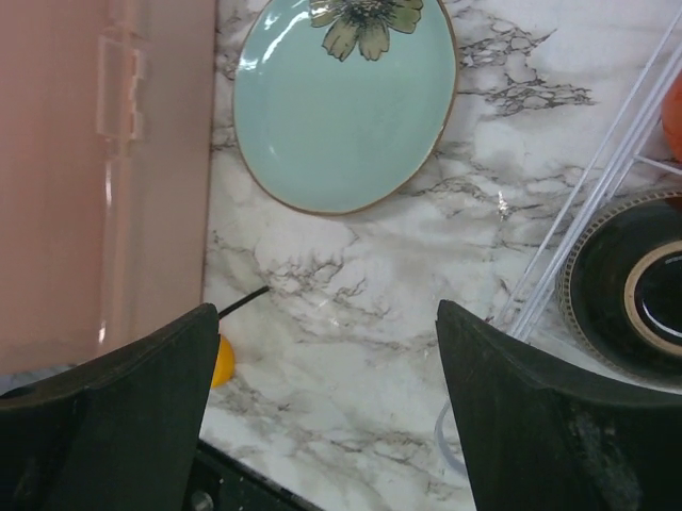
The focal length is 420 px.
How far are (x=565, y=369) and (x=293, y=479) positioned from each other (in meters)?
0.371

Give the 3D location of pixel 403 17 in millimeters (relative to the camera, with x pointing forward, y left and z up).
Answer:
(308, -44, 179)

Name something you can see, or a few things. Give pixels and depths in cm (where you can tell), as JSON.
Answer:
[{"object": "yellow tape measure", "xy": [221, 360]}, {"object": "plate", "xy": [341, 106], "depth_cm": 35.2}]

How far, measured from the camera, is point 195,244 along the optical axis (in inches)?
16.15

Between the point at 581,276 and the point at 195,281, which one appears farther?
the point at 195,281

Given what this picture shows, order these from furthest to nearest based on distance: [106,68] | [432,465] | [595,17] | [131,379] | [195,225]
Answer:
[195,225] > [432,465] > [106,68] > [595,17] > [131,379]

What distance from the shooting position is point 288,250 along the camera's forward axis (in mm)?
384

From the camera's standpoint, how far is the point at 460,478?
0.322 metres

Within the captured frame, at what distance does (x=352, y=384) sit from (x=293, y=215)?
0.158 m

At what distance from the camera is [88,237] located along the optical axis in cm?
30.6

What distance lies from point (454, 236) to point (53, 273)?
0.289m

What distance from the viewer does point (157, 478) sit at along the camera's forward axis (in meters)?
0.099

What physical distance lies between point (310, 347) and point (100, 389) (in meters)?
0.305

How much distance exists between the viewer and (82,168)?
0.971 feet

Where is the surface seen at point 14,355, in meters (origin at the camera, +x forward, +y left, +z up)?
(0.276, 0.220, -0.065)

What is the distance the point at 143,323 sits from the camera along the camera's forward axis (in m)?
0.355

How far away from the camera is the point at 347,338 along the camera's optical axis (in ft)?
1.183

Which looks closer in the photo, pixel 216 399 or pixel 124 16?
pixel 124 16
